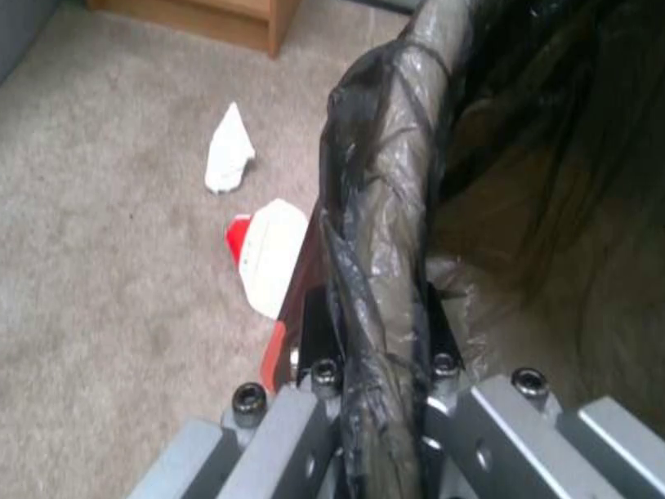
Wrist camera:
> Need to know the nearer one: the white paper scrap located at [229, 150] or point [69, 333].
Point [69, 333].
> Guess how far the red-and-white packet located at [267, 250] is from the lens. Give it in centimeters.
49.5 cm.
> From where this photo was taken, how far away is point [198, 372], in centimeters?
44.8 cm.
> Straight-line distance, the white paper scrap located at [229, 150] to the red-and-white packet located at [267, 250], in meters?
0.186 m.
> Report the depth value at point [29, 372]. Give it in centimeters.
40.7 cm.
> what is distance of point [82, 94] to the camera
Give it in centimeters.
67.7 cm.
